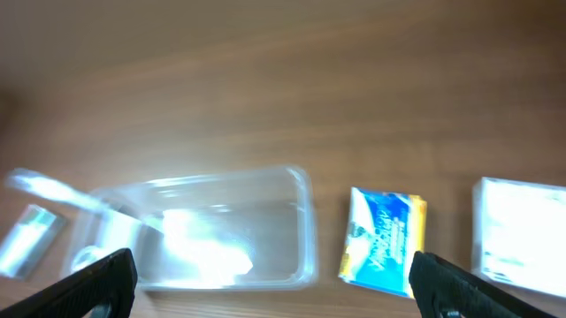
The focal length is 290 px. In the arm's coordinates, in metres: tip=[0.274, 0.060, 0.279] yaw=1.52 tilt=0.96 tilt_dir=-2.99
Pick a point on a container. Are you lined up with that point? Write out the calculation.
Container: pixel (225, 238)
Going straight down, the gripper lands at: (347, 300)
Gap right in the picture ≈ -0.171 m
Gap up in the picture ≈ 0.083 m
Picture right, in the arm's axes = (cos(yaw), sin(yaw)) = (cos(1.52), sin(1.52)) = (0.051, 0.999)
Picture up, in the arm's axes = (-sin(yaw), cos(yaw)) = (-0.999, 0.051)
Move = gap right × picture right + gap up × picture up = -0.171 × (0.051, 0.999) + 0.083 × (-0.999, 0.051) = (-0.092, -0.167) m
Target = tip + move = (0.274, 0.060) + (-0.092, -0.167) = (0.182, -0.107) m
Length of the move = √((-0.092)² + (-0.167)²) = 0.191 m
Lined up (within 0.02 m)? 0.191 ≥ 0.02, so no
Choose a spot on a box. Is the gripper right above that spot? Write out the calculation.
Box: pixel (387, 215)
Going straight down, the gripper lands at: (347, 300)
Gap right in the picture ≈ 0.059 m
Gap up in the picture ≈ 0.091 m
Picture right, in the arm's axes = (cos(yaw), sin(yaw)) = (cos(1.52), sin(1.52)) = (0.051, 0.999)
Picture up, in the arm's axes = (-sin(yaw), cos(yaw)) = (-0.999, 0.051)
Move = gap right × picture right + gap up × picture up = 0.059 × (0.051, 0.999) + 0.091 × (-0.999, 0.051) = (-0.088, 0.064) m
Target = tip + move = (0.274, 0.060) + (-0.088, 0.064) = (0.186, 0.124) m
Length of the move = √((-0.088)² + 0.064²) = 0.109 m
Lined up (within 0.02 m)? 0.109 ≥ 0.02, so no
